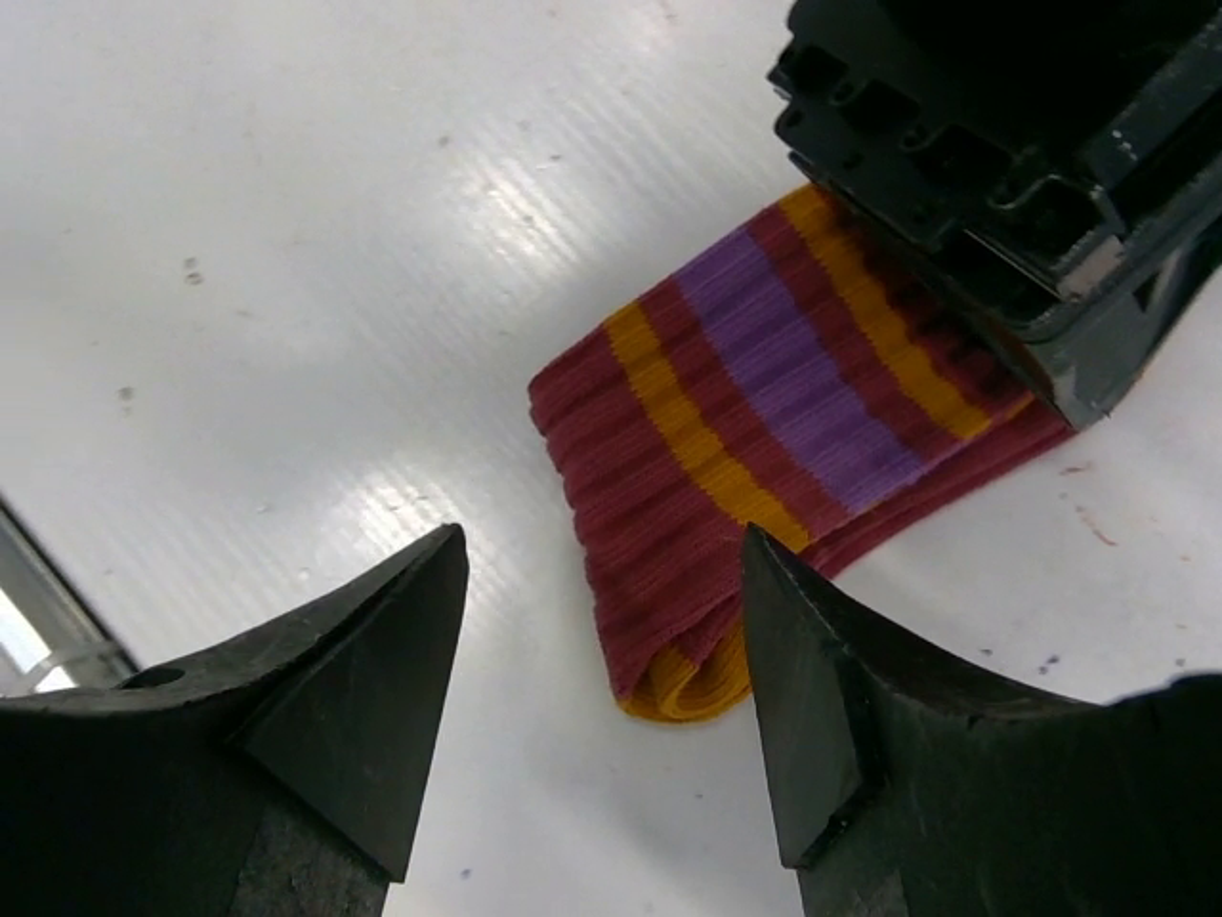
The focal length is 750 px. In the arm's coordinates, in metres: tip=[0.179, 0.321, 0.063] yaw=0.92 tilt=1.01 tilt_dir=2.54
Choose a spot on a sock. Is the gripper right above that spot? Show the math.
Sock: pixel (787, 386)
Where the gripper would land: (615, 549)
Error right in the image ≈ 0.042 m
Error up in the image ≈ 0.039 m
Image right, in the arm's axes = (cos(yaw), sin(yaw)) = (cos(0.92), sin(0.92)) = (0.606, 0.796)
Image up, in the arm's axes = (-sin(yaw), cos(yaw)) = (-0.796, 0.606)
Move = error right × image right + error up × image up = 0.042 × (0.606, 0.796) + 0.039 × (-0.796, 0.606) = (-0.006, 0.057) m
Target = tip + move = (0.179, 0.321) + (-0.006, 0.057) = (0.173, 0.378) m
Length of the move = √((-0.006)² + 0.057²) = 0.057 m
Lined up (within 0.02 m)? 0.057 ≥ 0.02, so no
